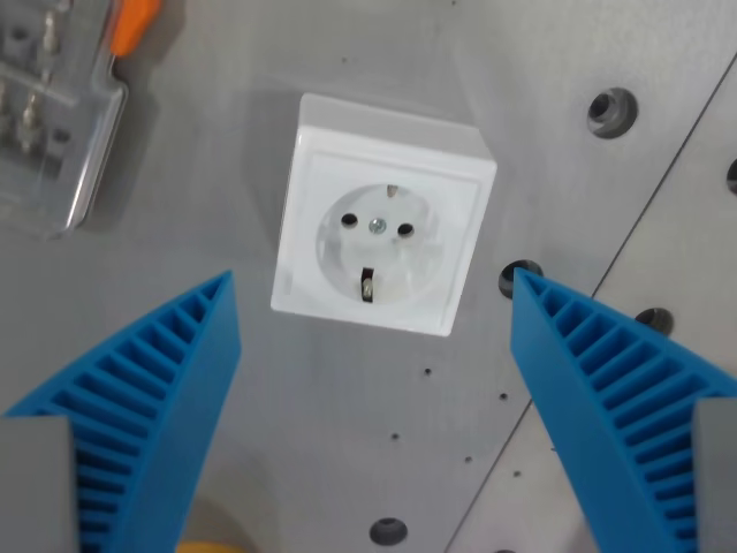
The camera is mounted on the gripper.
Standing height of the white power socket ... 2.0 inches
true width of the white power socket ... 2.3 inches
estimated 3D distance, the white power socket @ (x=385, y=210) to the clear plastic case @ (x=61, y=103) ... 4.2 inches
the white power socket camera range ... 8.9 inches
